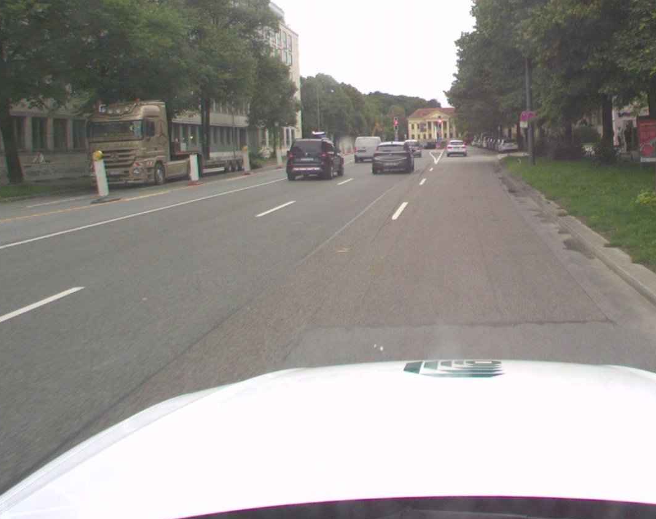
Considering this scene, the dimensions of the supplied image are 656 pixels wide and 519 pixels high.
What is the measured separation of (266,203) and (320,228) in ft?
16.3

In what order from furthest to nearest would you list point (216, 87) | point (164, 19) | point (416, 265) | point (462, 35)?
point (216, 87)
point (462, 35)
point (164, 19)
point (416, 265)

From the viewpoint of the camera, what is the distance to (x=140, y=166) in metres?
27.0

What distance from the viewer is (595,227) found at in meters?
8.48

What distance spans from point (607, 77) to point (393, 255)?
11048mm

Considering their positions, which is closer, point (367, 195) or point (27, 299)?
point (27, 299)

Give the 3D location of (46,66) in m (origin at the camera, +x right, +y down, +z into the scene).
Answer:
(-11.70, -8.22, 27.08)

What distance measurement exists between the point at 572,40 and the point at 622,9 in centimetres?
158

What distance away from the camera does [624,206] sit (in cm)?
939

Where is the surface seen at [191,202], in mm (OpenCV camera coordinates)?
(-3452, -1571, 16889)

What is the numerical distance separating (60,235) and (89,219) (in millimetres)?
2811

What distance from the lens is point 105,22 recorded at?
24419 mm

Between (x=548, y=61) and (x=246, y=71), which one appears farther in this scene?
(x=246, y=71)

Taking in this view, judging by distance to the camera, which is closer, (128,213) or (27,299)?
(27,299)

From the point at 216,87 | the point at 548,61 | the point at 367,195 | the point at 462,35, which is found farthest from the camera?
the point at 216,87

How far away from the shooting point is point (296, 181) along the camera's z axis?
24124mm

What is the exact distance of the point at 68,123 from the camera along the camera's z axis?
141ft

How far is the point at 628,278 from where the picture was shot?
5.76 m

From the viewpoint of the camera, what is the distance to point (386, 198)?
619 inches

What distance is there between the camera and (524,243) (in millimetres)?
8310

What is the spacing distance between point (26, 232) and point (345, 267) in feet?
24.5

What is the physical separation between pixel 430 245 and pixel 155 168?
21.4 meters

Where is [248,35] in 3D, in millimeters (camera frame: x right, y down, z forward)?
(-6157, -17364, 46854)
